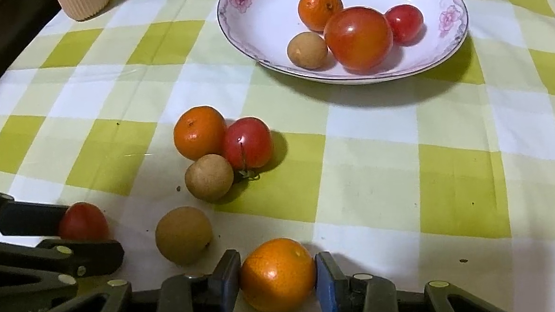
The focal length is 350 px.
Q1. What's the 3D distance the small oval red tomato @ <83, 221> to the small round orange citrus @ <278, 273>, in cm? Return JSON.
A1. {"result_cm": 10.8}

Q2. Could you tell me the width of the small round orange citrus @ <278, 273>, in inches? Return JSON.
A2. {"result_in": 1.2}

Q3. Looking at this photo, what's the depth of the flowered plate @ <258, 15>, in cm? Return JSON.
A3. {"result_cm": 25.0}

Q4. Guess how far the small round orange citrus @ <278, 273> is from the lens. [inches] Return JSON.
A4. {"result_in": 5.0}

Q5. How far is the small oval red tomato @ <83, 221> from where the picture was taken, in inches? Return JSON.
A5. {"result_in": 6.4}

